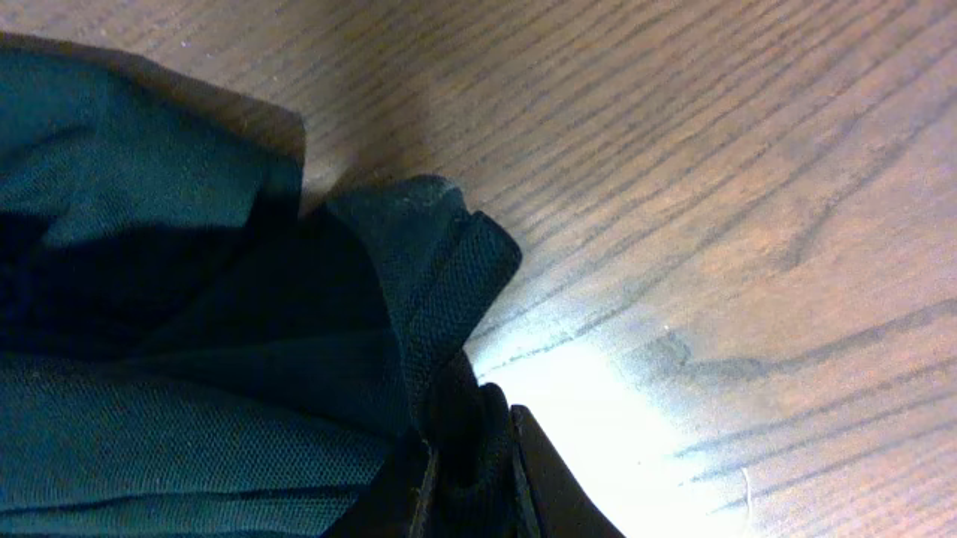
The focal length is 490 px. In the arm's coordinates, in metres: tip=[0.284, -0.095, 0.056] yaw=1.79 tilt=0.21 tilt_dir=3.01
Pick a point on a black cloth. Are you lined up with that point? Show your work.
Black cloth: at (234, 336)
Going straight down, the gripper lands at: (473, 444)
Offset right in the picture: about -0.070 m
Offset up in the picture: about 0.000 m
Picture right, in the arm's axes = (cos(yaw), sin(yaw)) = (cos(1.79), sin(1.79)) = (-0.217, 0.976)
Picture up, in the arm's axes = (-sin(yaw), cos(yaw)) = (-0.976, -0.217)
Move = offset right * picture right + offset up * picture up = -0.070 * (-0.217, 0.976) + 0.000 * (-0.976, -0.217) = (0.015, -0.068) m
Target = tip + move = (0.284, -0.095) + (0.015, -0.068) = (0.299, -0.163) m
Distance to move = sqrt(0.015^2 + (-0.068)^2) = 0.070 m
Lined up (within 0.02 m)? 0.070 >= 0.02, so no
